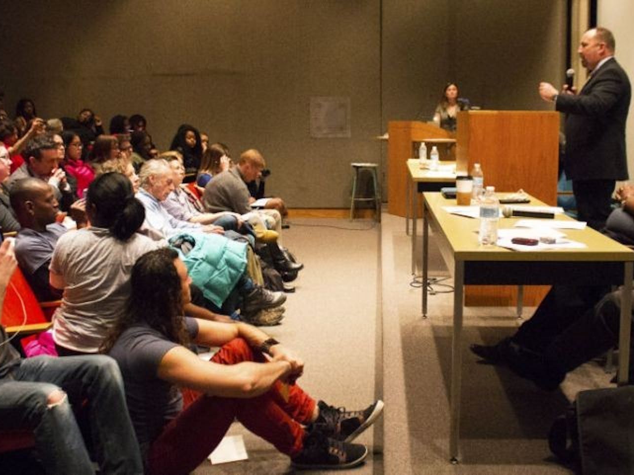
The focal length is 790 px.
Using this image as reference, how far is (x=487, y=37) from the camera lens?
927cm

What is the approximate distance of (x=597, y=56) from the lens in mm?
4212

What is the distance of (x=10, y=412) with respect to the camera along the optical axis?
88.5 inches

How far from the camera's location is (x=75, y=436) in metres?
2.26

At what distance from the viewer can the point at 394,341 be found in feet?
13.1

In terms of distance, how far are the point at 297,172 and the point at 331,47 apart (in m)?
1.56

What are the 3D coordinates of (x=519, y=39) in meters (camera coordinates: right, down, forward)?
(2.38, -2.33, 9.21)

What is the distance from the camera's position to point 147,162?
196 inches

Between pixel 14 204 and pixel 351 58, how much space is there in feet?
21.8

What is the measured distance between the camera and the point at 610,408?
8.11 feet

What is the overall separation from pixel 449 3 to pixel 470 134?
5.33 metres

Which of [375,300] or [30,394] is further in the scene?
[375,300]

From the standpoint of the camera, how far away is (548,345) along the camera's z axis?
3224 mm

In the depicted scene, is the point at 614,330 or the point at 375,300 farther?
the point at 375,300

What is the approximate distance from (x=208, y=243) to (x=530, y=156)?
1.86m

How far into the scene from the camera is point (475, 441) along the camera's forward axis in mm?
2832

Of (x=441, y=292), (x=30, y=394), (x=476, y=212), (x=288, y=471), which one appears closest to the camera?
(x=30, y=394)

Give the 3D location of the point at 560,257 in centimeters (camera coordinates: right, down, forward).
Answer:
(77, 7, 250)

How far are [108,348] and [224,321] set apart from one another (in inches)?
25.6

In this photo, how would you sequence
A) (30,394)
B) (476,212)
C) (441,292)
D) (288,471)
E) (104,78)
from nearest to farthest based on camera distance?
(30,394) < (288,471) < (476,212) < (441,292) < (104,78)

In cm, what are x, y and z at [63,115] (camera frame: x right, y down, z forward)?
(-317, -152, 998)

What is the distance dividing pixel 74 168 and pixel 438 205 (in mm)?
3589

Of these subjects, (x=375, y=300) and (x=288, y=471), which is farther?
(x=375, y=300)
